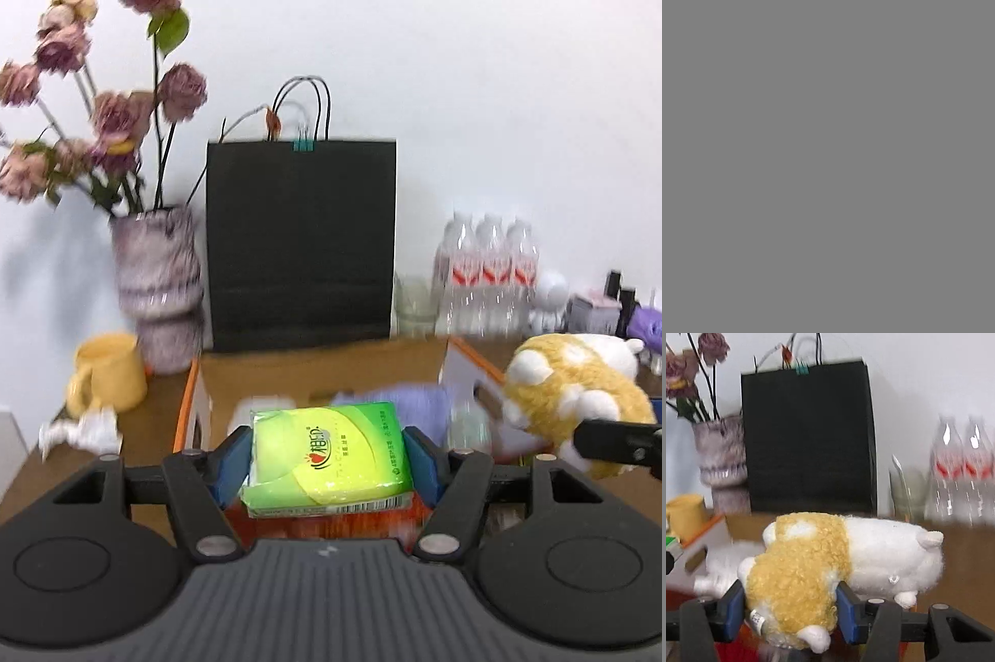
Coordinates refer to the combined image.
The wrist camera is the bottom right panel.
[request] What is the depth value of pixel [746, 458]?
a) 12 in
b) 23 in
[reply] b
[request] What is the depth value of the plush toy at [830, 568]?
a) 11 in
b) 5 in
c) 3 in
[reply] b
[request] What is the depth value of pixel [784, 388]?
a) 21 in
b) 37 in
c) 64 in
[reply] a
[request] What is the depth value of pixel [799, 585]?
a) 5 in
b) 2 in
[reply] a
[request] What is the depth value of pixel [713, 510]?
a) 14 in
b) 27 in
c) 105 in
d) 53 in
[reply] b
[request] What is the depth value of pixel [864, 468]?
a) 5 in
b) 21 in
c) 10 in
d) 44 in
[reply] b
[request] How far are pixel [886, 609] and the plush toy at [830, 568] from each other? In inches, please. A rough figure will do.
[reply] 2 in
